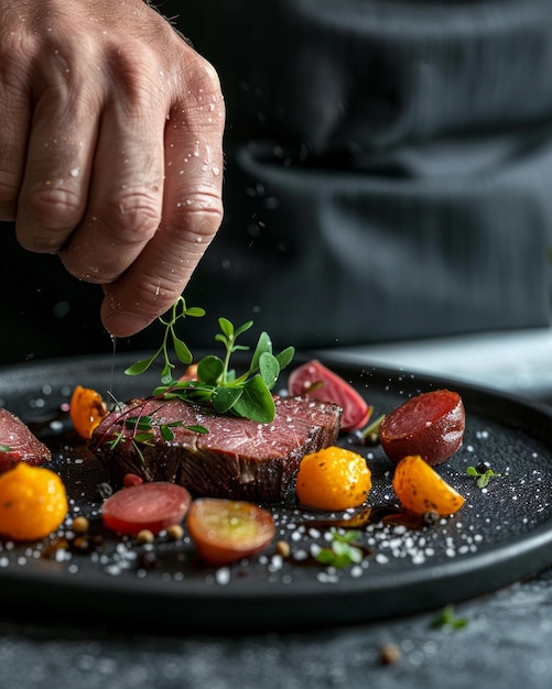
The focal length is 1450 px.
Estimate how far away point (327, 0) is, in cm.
70.3
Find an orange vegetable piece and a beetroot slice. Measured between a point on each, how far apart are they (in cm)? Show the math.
Orange vegetable piece: pixel (228, 528), depth ~ 45.8 cm
Beetroot slice: pixel (145, 507), depth ~ 47.9 cm
Gap in the image plane ~ 2.8 cm
Depth gap = 47.9 - 45.8 = 2.1 cm
Straight-line distance = sqrt(gap in the image plane**2 + depth gap**2) = sqrt(2.8**2 + 2.1**2) = 3.5 cm
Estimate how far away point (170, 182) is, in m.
0.490
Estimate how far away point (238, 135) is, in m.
0.701
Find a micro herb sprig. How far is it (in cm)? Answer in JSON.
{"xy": [218, 370], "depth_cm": 55.1}
